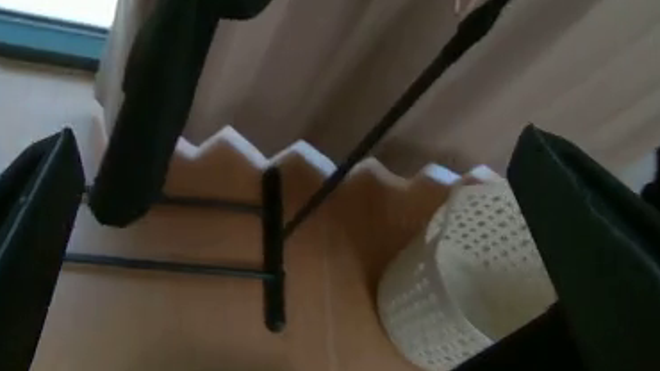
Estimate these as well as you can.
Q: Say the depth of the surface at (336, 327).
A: About 140.1 cm.
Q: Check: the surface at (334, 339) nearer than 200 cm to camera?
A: Yes.
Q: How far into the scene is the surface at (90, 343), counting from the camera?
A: About 114.7 cm.
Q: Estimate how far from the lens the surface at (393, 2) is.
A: About 107.7 cm.
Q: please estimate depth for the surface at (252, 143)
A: About 149.3 cm.
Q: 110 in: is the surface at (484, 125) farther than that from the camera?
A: No.
